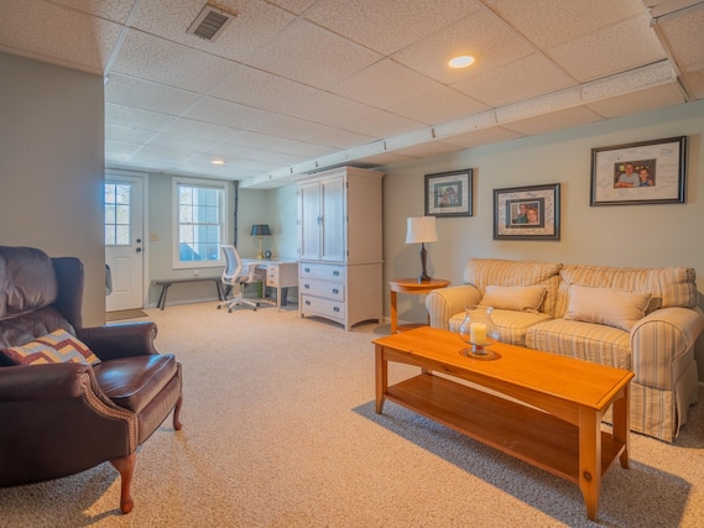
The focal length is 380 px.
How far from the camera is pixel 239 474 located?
1773 mm

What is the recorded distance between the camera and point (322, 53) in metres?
2.19

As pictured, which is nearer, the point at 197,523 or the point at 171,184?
the point at 197,523

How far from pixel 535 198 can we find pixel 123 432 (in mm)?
3606

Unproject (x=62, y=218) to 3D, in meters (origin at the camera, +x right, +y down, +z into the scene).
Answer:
(-1.85, -0.29, 2.38)

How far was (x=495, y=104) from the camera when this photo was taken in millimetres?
3055

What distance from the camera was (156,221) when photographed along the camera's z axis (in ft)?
19.9

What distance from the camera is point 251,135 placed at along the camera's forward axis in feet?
12.6

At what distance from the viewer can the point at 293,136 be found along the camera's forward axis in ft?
12.8

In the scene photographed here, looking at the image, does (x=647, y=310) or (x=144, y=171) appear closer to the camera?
(x=647, y=310)

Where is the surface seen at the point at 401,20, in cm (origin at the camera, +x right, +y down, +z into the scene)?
(24, -121, 188)

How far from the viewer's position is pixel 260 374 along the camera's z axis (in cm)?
309

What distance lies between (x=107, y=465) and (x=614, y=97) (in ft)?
12.2

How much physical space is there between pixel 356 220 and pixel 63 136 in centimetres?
299

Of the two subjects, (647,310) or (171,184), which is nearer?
(647,310)

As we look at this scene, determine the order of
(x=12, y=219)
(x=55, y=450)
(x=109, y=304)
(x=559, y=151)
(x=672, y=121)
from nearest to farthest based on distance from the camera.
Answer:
(x=55, y=450) → (x=12, y=219) → (x=672, y=121) → (x=559, y=151) → (x=109, y=304)

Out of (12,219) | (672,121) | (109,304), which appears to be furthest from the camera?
(109,304)

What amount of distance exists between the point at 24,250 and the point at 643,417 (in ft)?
11.5

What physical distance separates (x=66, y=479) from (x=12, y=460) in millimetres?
363

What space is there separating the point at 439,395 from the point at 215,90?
258cm

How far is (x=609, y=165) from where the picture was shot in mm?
3128

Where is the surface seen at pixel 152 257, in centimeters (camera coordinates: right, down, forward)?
(-322, -10, 605)

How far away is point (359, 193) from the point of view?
4694 mm
